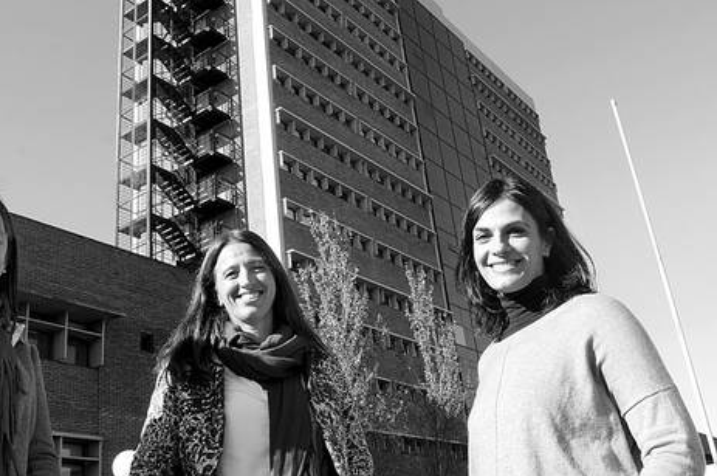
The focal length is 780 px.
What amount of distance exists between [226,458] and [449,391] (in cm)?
2353

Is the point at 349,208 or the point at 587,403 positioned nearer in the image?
the point at 587,403

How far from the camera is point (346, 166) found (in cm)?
3582

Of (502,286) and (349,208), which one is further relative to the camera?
(349,208)

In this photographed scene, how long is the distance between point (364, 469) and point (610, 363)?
107 centimetres

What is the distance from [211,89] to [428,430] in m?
17.2

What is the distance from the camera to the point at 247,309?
296cm

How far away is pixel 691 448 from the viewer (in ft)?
6.44

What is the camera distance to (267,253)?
3.11 m

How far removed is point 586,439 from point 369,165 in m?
35.8

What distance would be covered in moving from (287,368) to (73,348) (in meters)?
16.5

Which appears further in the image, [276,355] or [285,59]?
[285,59]

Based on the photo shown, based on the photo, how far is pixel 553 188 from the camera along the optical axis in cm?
6342

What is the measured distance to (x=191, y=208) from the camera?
30.7 meters

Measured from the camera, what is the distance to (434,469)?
2409cm

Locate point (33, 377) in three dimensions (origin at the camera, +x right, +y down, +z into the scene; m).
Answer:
(-1.14, 0.49, 2.75)

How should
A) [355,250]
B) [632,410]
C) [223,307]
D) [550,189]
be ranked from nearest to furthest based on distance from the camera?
[632,410], [223,307], [355,250], [550,189]

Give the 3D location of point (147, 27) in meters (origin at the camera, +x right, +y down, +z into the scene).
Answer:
(-9.27, -9.27, 33.81)

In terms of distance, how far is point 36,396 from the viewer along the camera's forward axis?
9.09ft

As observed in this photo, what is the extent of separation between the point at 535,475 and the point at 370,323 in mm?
30260

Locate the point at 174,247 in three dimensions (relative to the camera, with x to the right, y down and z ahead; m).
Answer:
(-7.03, 0.35, 29.76)

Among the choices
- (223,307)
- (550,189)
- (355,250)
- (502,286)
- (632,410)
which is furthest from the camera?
(550,189)

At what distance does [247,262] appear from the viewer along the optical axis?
302cm
